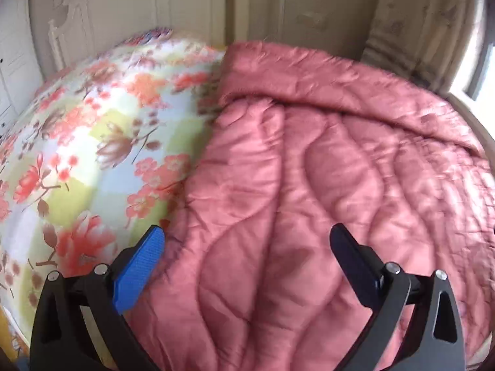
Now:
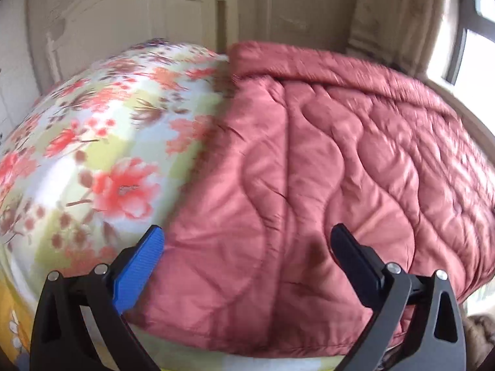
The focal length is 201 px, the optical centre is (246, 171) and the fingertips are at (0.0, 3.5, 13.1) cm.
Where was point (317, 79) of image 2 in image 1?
[327, 105]
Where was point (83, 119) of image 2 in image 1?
[47, 155]
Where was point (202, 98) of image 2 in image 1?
[181, 124]
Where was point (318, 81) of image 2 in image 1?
[328, 107]
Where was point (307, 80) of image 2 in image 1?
[315, 105]
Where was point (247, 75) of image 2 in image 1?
[239, 96]
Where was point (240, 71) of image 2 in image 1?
[230, 91]
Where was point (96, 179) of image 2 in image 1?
[59, 238]
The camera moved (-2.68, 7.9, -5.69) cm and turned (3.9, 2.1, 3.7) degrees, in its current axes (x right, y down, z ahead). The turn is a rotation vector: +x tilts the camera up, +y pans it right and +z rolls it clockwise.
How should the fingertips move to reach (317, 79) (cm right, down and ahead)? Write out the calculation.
In image 1: (327, 105)
Lens distortion: too large to triangulate
Depth by eye ≈ 28.6 cm
Right of the camera ≈ 11.4 cm
Down from the camera ≈ -14.7 cm
From the fingertips = (right, down, depth) - fingertips = (11.4, -14.7, 28.6) - (0.0, 3.5, 13.1) = (11.4, -18.2, 15.5) cm
Would the fingertips close on that exact spot? no
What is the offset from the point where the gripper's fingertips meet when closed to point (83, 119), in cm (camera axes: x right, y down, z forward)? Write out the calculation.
In image 1: (47, 155)
Lens distortion: too large to triangulate
Depth by eye ≈ 20.8 cm
Right of the camera ≈ -23.2 cm
Down from the camera ≈ -7.3 cm
From the fingertips = (right, down, depth) - fingertips = (-23.2, -7.3, 20.8) - (0.0, 3.5, 13.1) = (-23.2, -10.8, 7.7) cm
Would the fingertips close on that exact spot? no
